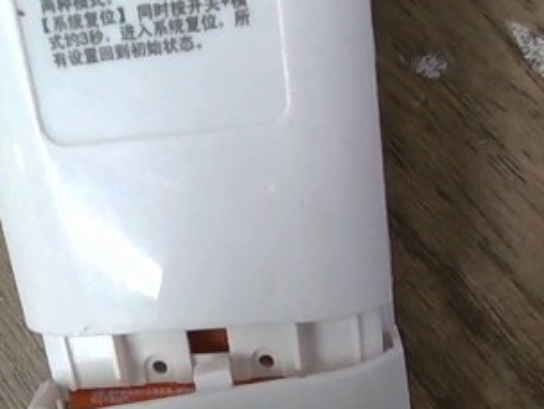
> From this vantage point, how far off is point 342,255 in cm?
9.1
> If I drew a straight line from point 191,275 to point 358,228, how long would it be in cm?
2.3
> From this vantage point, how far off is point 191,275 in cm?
9.1
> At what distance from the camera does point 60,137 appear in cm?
9.1
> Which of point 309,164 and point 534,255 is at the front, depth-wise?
point 309,164
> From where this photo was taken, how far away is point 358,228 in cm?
9.1
